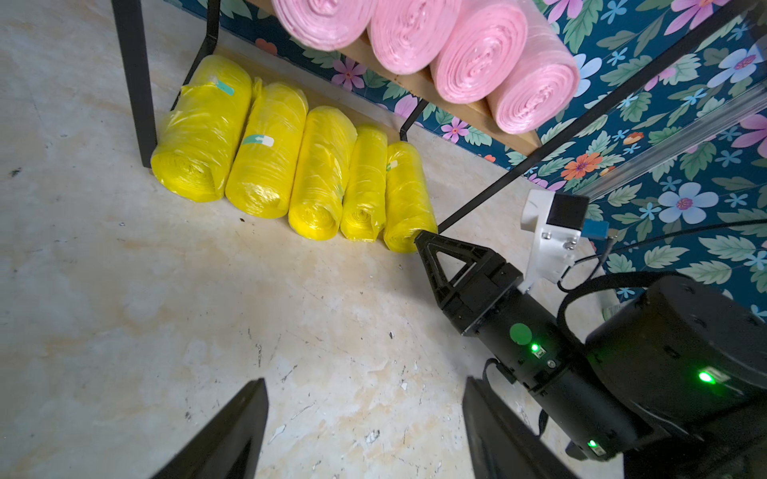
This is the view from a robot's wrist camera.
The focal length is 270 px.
(1) Relative to my gripper, is the shelved yellow roll at (328, 140) on the left or the right?
Options: right | left
Solution: left
(2) how far left-right is the pink roll at (539, 87) relative to the hand
Options: right by 10.3 cm | left by 10.3 cm
Solution: right by 10.3 cm
(3) How far is it, along the gripper's heading, from the fingertips to the pink roll at (539, 87)?
Options: 8.5 cm | 12.2 cm | 6.0 cm | 17.4 cm
Solution: 12.2 cm
(4) For this image, determine the depth of the shelved yellow roll at (328, 140).
Options: 27.3 cm | 53.3 cm
Solution: 27.3 cm
